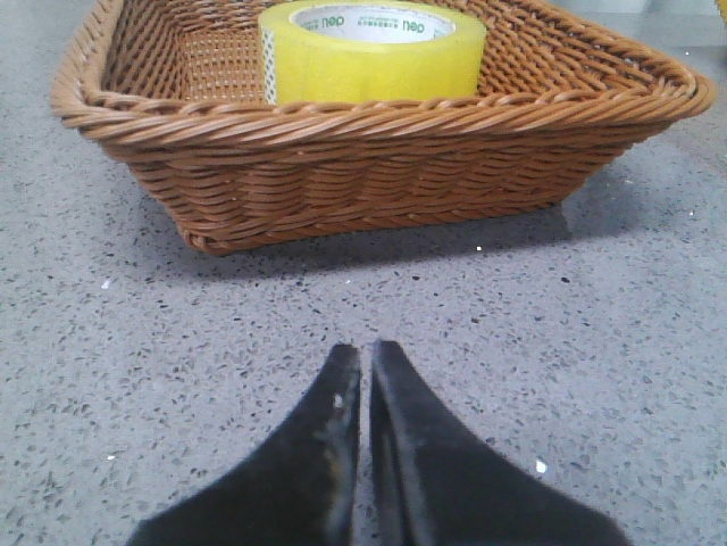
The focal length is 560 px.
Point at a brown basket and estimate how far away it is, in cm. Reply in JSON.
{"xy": [375, 171], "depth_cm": 19.1}
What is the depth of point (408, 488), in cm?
6.2
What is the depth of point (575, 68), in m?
0.277
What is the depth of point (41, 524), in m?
0.131
